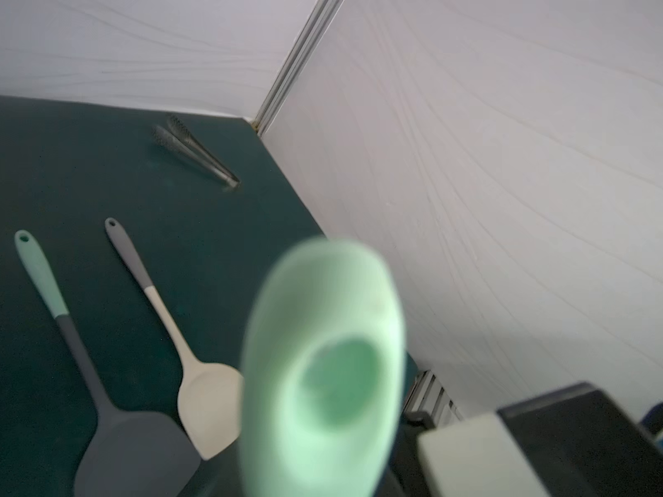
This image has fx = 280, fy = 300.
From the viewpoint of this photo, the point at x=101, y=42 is 15 inches away.
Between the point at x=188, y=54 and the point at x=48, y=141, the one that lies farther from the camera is the point at x=188, y=54.
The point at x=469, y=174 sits 21 inches from the camera.
